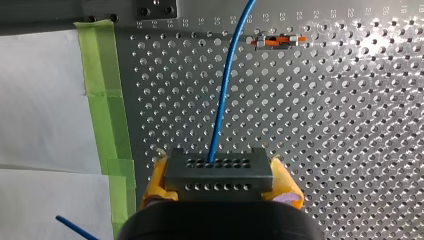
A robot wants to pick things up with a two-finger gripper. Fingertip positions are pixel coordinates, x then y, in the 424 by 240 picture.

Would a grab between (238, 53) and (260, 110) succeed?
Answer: No

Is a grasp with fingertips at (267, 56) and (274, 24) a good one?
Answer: Yes

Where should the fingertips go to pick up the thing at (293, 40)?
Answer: [[269, 59], [272, 20]]

